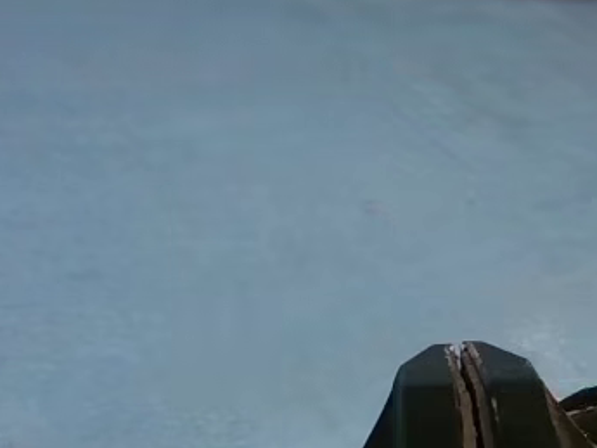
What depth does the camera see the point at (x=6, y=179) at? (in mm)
276
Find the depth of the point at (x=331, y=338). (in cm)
26
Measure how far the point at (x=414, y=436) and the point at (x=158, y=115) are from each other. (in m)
0.29
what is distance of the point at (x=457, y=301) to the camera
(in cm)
29
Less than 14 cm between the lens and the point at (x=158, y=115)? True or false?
false
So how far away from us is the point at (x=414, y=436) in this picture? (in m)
0.07
